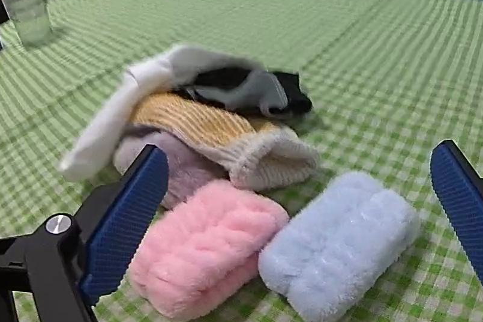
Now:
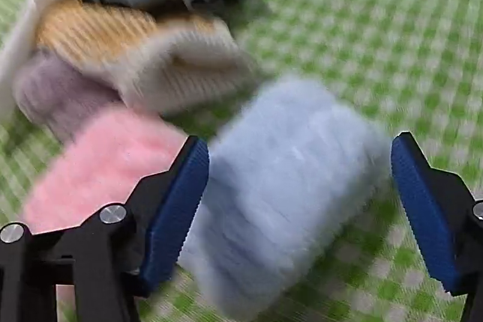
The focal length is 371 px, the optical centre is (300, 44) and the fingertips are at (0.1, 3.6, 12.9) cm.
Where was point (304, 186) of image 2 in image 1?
[370, 235]
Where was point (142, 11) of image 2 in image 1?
[232, 111]
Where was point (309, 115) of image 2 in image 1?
[370, 194]
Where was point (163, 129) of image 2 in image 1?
[263, 199]
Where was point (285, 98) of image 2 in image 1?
[353, 182]
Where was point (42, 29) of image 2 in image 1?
[142, 109]
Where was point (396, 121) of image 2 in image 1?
[420, 206]
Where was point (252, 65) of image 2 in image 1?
[317, 162]
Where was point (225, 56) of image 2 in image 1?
[302, 153]
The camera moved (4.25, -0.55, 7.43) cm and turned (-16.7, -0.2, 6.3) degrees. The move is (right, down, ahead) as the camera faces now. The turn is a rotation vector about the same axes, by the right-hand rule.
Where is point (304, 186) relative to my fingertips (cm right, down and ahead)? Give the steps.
Same point in image 1: (370, 235)
Lens distortion: too large to triangulate
Estimated depth ≈ 11.5 cm
Right of the camera ≈ 0.1 cm
Down from the camera ≈ 4.6 cm
From the fingertips = (right, down, depth) - fingertips = (0.1, 4.6, 11.5) - (0.1, 3.6, 12.9) = (0.0, 1.0, -1.4) cm
Would the fingertips close on that exact spot? yes
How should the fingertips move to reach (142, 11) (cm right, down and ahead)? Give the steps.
Same point in image 1: (232, 111)
Lens distortion: too large to triangulate
Estimated depth ≈ 20.1 cm
Right of the camera ≈ -9.2 cm
Down from the camera ≈ -1.9 cm
From the fingertips = (right, down, depth) - fingertips = (-9.2, -1.9, 20.1) - (0.1, 3.6, 12.9) = (-9.3, -5.5, 7.2) cm
Would the fingertips close on that exact spot? no
